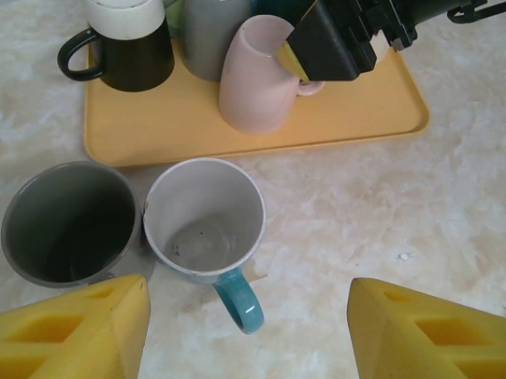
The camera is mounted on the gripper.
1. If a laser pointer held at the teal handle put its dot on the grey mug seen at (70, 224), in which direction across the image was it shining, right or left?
Left
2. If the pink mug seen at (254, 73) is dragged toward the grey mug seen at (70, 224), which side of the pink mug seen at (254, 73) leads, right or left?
Left
